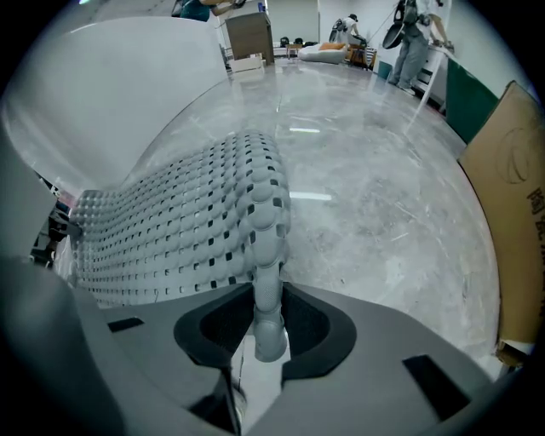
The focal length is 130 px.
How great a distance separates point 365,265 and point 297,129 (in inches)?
11.82

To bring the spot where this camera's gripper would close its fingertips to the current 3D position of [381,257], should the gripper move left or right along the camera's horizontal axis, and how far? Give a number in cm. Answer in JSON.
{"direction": "right", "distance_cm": 15.4}

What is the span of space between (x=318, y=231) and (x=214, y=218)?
0.436 ft

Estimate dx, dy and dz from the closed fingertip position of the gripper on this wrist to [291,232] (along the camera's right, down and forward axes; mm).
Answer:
(34, -34, 57)

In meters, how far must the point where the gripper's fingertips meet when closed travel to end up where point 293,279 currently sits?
0.049

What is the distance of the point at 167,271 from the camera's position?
14.7 cm

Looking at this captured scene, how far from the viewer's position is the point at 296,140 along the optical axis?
0.241 metres

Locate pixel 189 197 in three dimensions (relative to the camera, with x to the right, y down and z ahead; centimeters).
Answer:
(-11.7, -2.9, 16.5)

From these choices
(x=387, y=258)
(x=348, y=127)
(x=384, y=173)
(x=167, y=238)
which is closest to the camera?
(x=387, y=258)

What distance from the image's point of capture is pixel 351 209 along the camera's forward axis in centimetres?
16.8

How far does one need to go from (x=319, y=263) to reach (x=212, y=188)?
0.169 metres

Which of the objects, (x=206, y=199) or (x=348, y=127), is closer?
(x=206, y=199)

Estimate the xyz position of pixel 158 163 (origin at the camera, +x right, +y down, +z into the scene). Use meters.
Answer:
(-0.315, -0.154, 0.277)

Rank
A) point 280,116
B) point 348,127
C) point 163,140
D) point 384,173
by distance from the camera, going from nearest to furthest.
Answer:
point 384,173, point 348,127, point 280,116, point 163,140

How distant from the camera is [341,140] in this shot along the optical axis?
233 millimetres

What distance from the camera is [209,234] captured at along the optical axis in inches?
5.61

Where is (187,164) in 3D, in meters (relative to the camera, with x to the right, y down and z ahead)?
(-0.150, -0.096, 0.199)

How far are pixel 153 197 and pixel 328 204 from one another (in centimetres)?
28.7

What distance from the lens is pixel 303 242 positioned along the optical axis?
15.6cm

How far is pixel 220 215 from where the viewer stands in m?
0.149

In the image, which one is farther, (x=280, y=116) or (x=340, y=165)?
(x=280, y=116)

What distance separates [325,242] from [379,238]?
0.081 m

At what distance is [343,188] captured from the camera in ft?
0.601

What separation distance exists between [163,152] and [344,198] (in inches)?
19.39

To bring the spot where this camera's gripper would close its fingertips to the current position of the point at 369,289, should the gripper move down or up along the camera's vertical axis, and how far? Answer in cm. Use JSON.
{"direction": "down", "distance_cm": 3.5}

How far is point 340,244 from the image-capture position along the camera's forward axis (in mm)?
150
